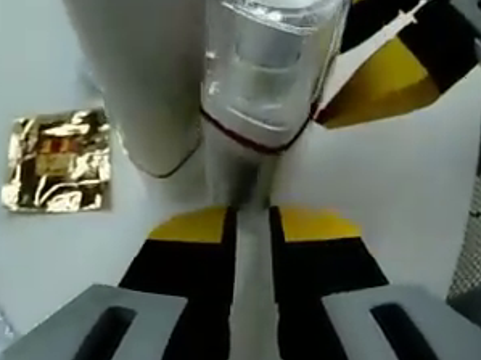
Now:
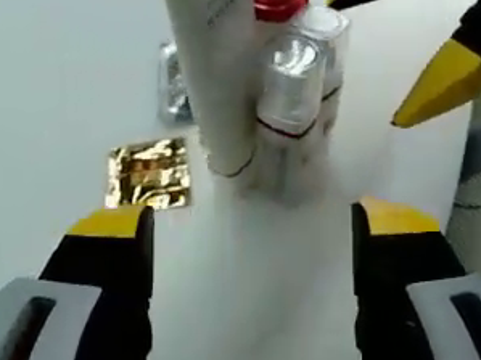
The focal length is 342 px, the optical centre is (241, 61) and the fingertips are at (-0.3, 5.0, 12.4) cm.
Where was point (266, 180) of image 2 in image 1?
[214, 184]
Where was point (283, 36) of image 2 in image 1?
out of view
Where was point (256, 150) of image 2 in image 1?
[201, 143]
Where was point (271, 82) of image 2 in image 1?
[224, 44]
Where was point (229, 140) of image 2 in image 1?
[154, 126]
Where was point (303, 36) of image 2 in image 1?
out of view
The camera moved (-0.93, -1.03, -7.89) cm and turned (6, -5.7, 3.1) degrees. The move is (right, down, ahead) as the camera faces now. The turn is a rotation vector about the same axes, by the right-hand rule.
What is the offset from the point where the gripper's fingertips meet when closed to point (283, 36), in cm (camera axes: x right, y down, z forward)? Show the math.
Same point in image 1: out of view, so can't triangulate
Depth ~ 17.3 cm
Right of the camera = (x - centre x) * depth / focal length = (283 - 241) * 17.3 / 342 = 2.1 cm
Down from the camera = (y - centre y) * depth / focal length = (36 - 61) * 17.3 / 342 = -1.3 cm
Offset = (right, down, depth) - fingertips = (2.1, -1.3, 17.3) - (-0.3, 5.0, 12.4) = (2.4, -6.3, 4.9) cm
Would the fingertips close on that exact spot? no
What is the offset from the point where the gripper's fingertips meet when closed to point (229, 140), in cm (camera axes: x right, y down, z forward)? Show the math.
Same point in image 1: (154, 126)
Lens distortion: small
Corrected for the turn = (154, 126) rotated by (-6, 5.7, -3.1) degrees = (192, 166)
Parallax in x = 192 - 229 = -37 px
Pixels from centre = 192 - 241 = -49 px
Depth = (focal length * move right - pixels from centre * move ahead) / parallax = (342 * (-0.93) - (-49) * (-7.89)) / (-37) = (-318.06 - 386.61) / (-37) = -704.67 / (-37) = 19.0 cm
Right of the camera = (x - centre x) * depth / focal length = (229 - 241) * 19.0 / 342 = -0.7 cm
Down from the camera = (y - centre y) * depth / focal length = (140 - 61) * 19.0 / 342 = 4.4 cm
Offset = (right, down, depth) - fingertips = (-0.7, 4.4, 19.0) - (-0.3, 5.0, 12.4) = (-0.4, -0.6, 6.6) cm
Would the fingertips close on that exact spot? no
